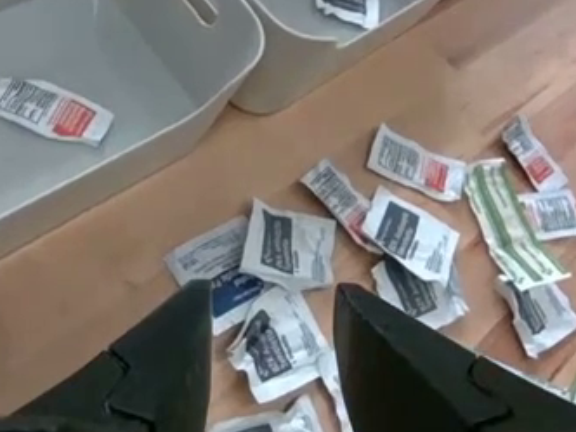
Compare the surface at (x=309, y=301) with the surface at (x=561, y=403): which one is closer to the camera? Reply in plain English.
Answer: Of the surface at (x=309, y=301) and the surface at (x=561, y=403), the one in front from the camera's view is the surface at (x=561, y=403).
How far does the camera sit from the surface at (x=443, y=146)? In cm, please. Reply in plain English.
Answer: The image puts the surface at (x=443, y=146) at a depth of 37.6 centimeters.
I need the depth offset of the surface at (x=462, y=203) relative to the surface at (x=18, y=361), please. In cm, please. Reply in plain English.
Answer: Relative to the camera, the surface at (x=462, y=203) is deeper than the surface at (x=18, y=361) by 12.5 centimeters.
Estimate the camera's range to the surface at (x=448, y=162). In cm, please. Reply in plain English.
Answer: The camera is separated from the surface at (x=448, y=162) by 37.0 centimeters.
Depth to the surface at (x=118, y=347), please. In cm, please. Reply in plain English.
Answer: The range from the camera to the surface at (x=118, y=347) is 7.4 centimeters.
